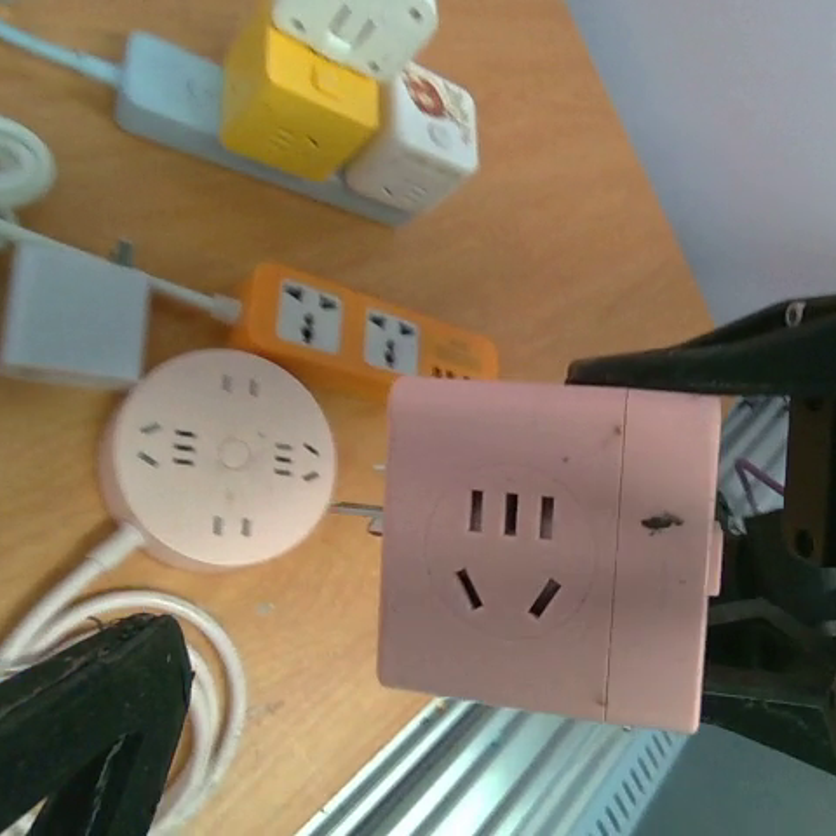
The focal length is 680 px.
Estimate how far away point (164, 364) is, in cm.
29.7
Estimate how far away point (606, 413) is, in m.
0.116
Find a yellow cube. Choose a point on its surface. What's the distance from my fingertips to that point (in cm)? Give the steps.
Where the fingertips would meet: at (504, 654), depth ≈ 9.5 cm
Yellow cube: at (302, 112), depth ≈ 32.4 cm
Forward = object depth − fingertip depth = 32.4 − 9.5 = 22.9 cm
Right of the fingertips ≈ -9.5 cm
Down from the fingertips ≈ -17.8 cm
Straight-line distance = √(forward² + right² + down²) = √(22.9² + (-9.5)² + (-17.8)²) = 30.5 cm
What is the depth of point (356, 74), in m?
0.338
